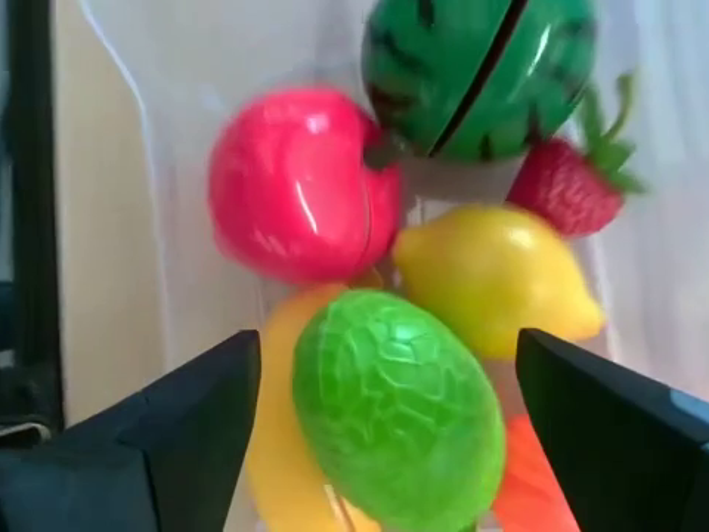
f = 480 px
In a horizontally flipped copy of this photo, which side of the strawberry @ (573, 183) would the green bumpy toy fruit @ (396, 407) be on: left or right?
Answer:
Right.
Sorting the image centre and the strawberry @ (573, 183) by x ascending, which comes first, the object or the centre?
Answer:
The centre.
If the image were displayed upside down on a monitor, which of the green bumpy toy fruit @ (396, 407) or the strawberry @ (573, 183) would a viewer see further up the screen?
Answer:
The green bumpy toy fruit.
